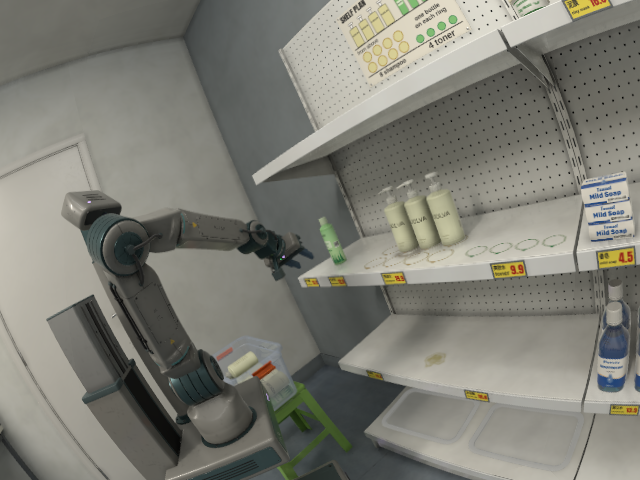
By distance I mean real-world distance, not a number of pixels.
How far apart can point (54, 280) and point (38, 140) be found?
2.628ft

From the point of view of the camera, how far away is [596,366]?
22.16 inches

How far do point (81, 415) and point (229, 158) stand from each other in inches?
71.90

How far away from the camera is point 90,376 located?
55.9 centimetres

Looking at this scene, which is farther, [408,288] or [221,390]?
[408,288]

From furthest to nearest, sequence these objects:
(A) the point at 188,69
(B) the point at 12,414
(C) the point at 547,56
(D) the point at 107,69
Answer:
(A) the point at 188,69 → (D) the point at 107,69 → (B) the point at 12,414 → (C) the point at 547,56

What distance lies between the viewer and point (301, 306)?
2155mm

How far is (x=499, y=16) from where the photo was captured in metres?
0.632

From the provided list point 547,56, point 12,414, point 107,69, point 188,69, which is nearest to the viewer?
point 547,56

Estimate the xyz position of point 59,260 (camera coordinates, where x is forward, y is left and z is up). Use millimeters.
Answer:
(1352, 1390, -109)

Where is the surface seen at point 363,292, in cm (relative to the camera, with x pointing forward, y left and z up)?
(161.2, -21.8, -26.3)

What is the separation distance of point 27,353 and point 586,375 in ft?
7.531

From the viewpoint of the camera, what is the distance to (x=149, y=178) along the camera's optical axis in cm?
170.6

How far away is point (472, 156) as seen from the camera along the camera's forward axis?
2.916ft

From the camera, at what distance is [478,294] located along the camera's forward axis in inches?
41.94

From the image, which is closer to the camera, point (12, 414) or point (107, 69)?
point (12, 414)

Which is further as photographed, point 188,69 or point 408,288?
point 188,69

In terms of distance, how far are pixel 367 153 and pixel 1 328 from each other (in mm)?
2004

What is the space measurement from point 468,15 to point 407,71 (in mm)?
277

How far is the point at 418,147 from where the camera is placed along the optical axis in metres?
1.016

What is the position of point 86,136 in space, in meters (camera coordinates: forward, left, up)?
(1.486, 1.351, 0.599)

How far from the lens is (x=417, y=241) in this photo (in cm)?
90.7

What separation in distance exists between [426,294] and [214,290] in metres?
1.228
